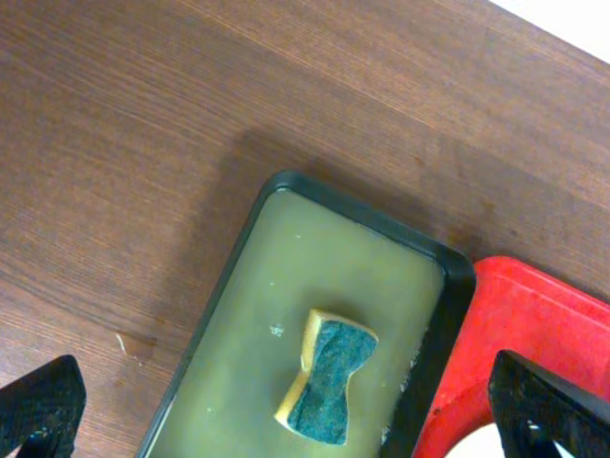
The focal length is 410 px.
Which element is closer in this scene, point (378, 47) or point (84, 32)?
point (84, 32)

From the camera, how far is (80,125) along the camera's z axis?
0.325 meters

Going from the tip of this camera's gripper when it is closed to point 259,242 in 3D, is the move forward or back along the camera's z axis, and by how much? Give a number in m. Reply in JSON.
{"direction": "forward", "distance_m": 0.245}

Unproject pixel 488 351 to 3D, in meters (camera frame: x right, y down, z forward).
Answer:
(0.164, 0.110, 0.374)

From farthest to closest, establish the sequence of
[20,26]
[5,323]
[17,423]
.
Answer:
[20,26], [5,323], [17,423]

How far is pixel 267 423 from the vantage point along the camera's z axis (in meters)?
0.329

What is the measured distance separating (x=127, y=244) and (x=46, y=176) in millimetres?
83

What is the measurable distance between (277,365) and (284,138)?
191mm

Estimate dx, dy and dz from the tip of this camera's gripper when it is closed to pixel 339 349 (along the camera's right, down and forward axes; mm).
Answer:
(31, 59, 226)

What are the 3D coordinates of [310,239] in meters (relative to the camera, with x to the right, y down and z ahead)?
(0.005, 0.009, 0.349)

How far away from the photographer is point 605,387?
395 mm

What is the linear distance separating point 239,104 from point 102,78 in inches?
4.49

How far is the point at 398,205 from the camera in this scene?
37.3 centimetres

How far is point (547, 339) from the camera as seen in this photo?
0.388 m

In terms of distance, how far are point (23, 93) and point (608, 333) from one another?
1.840ft

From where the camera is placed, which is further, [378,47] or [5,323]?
[378,47]

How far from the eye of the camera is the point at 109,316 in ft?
1.034

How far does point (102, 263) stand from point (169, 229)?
5.8 cm

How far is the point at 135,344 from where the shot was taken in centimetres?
31.7

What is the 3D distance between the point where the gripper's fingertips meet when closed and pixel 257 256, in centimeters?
24.6

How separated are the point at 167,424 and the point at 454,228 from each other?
294 mm

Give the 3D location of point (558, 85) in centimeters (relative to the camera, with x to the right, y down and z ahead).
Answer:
(25.5, -14.4, 42.1)

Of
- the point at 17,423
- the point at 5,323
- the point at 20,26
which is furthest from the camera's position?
the point at 20,26

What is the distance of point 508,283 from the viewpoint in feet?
1.260

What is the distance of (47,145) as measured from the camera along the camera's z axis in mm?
319

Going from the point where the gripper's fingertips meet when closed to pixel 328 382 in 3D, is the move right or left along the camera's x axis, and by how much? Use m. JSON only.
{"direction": "right", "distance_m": 0.022}
